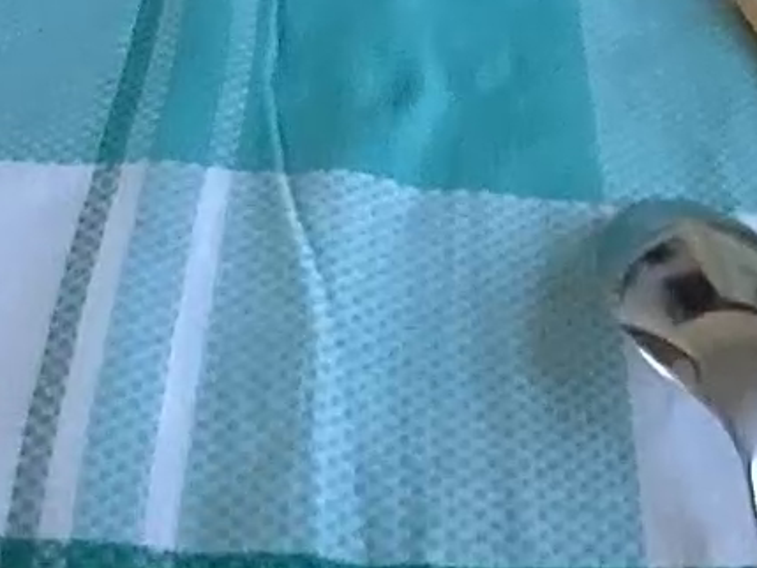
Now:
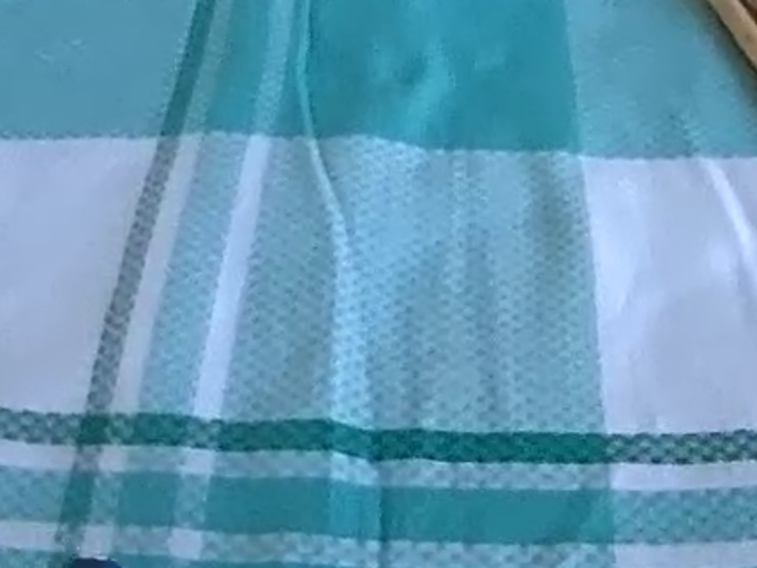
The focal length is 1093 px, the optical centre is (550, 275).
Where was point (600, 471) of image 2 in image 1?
out of view
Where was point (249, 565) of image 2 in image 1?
out of view
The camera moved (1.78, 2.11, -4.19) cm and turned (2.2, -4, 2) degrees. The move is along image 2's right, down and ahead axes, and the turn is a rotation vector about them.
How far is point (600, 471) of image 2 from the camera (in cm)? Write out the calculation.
Match in image 1: out of view, so can't triangulate
Depth by eye ≈ 19.7 cm
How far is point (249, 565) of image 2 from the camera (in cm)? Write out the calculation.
Match in image 1: out of view, so can't triangulate
Depth by eye ≈ 17.6 cm
